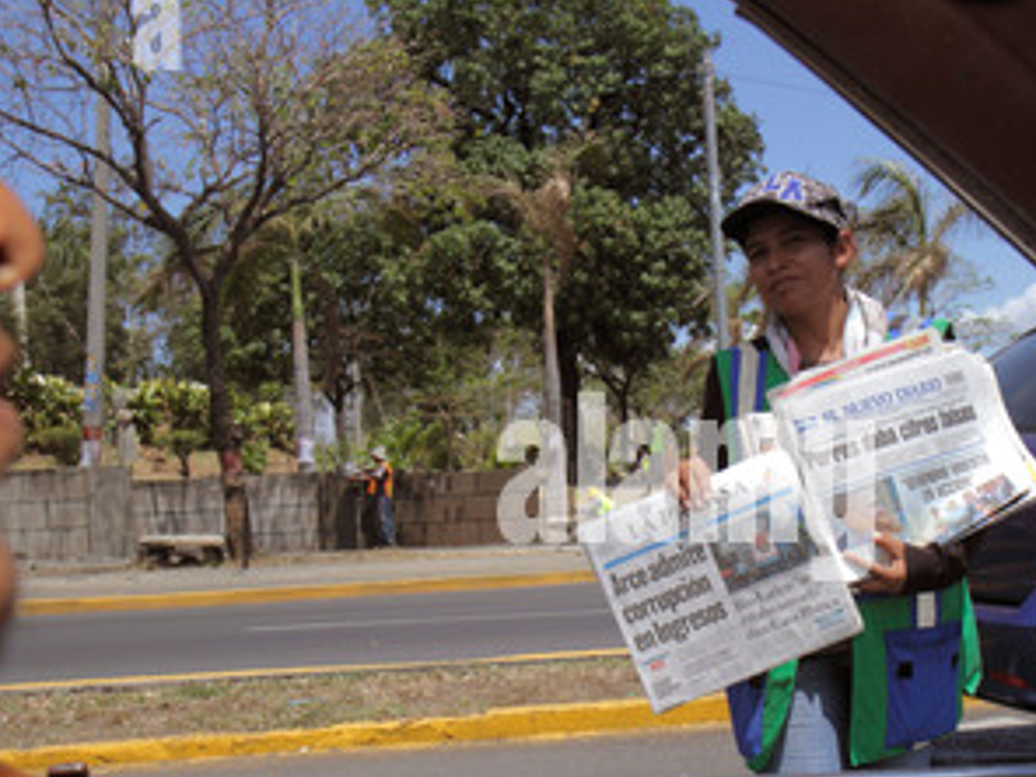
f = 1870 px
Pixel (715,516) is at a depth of 2.7 metres.
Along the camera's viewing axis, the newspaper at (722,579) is 2.7 metres out.
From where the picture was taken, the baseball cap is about 2.9 metres away.
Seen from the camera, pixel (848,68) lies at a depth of 2.0 metres.
